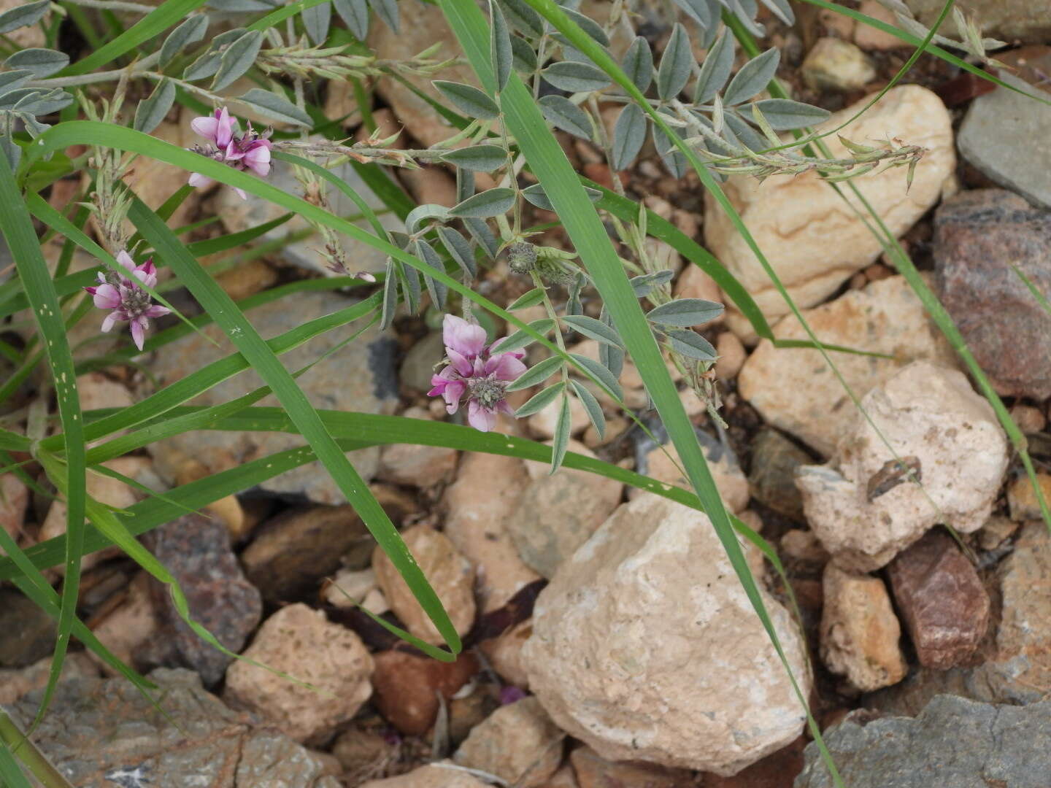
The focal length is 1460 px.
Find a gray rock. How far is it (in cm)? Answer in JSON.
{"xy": [320, 387], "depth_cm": 31.3}
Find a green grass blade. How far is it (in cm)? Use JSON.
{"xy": [295, 411], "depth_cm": 22.0}
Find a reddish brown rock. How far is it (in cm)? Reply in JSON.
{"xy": [940, 600], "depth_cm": 26.6}
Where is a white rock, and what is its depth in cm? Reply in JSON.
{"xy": [662, 649], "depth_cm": 26.3}
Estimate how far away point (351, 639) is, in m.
0.298
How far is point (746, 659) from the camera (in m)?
0.264
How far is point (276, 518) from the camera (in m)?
0.312
